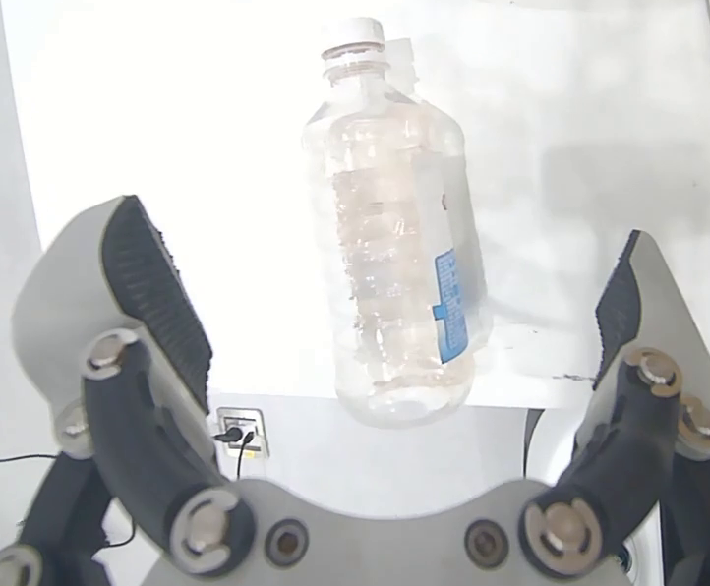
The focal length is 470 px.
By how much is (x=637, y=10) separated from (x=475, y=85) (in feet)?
0.267

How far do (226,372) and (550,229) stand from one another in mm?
213

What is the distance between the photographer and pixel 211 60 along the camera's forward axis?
0.869ft

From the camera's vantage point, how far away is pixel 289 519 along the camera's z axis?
0.223ft

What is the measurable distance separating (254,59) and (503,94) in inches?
5.62

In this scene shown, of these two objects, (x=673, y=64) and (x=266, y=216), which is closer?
(x=673, y=64)

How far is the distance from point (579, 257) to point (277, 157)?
0.566ft

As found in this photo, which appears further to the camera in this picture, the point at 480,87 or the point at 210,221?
the point at 210,221

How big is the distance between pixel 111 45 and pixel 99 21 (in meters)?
0.019

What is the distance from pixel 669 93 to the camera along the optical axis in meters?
0.192

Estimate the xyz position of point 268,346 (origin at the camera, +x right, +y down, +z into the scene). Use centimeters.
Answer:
(-5.2, 3.2, 29.8)

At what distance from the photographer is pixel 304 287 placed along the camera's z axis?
0.281m

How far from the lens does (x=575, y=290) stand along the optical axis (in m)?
0.230

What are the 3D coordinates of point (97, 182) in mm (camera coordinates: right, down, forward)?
(-172, -73, 315)

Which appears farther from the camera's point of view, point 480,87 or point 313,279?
point 313,279

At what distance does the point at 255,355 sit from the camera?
0.303 meters

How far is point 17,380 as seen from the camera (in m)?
1.306

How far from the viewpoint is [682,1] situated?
17.9 centimetres

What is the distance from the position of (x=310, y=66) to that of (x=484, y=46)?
0.313 ft

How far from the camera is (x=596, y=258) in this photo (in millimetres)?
223

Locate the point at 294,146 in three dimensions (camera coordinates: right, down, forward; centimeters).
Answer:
(-3.5, -8.2, 26.1)
